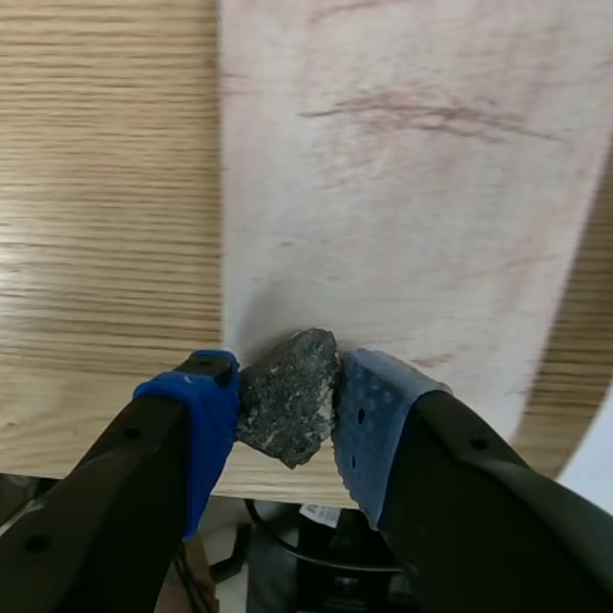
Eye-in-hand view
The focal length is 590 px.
Question: Looking at the picture, what's the actual width of the mineral? A rough figure will do.
Answer: 22 mm

Question: depth of the mineral
A rough figure will do.
Answer: 141 mm

